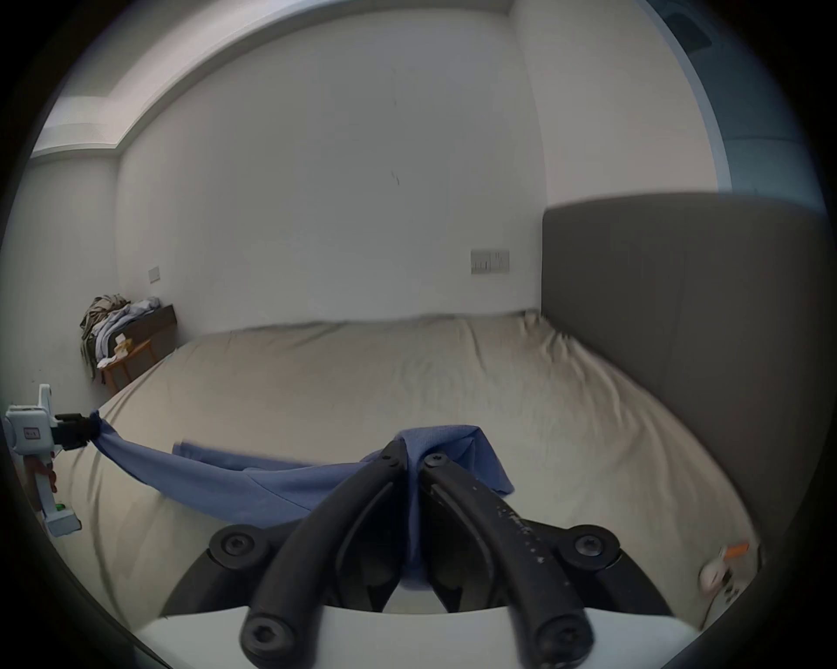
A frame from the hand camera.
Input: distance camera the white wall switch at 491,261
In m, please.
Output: 1.034 m
